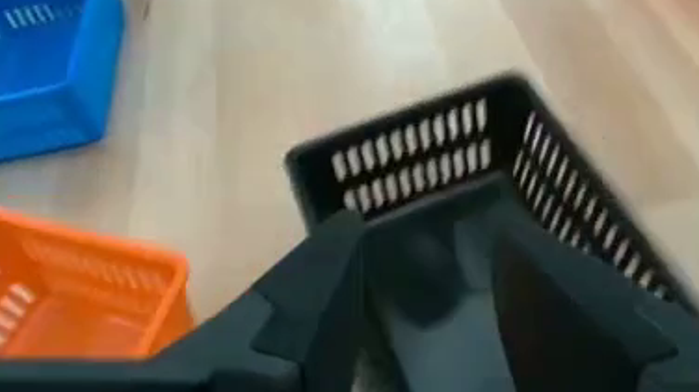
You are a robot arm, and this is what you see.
* **distance from camera to point (318, 259) (centimetres):** 8.5
* **closer: point (51, 249) or point (65, 194):** point (51, 249)
* **viewer distance to point (0, 288) (centimetres):** 29.4
* **point (65, 194) / point (235, 218) distance (centimetres):** 10.5
